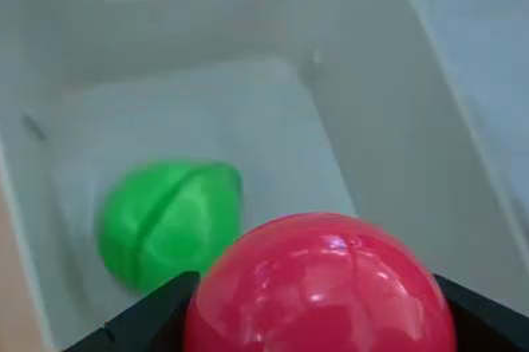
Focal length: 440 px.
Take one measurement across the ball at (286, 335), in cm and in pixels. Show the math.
Physical span ≈ 4.9 cm
Edge pixels: (185, 335), (454, 335)
Span in pixels = 454 - 185 = 269 px
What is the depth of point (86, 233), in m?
0.168
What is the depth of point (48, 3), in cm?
14.6
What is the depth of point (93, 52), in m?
0.171
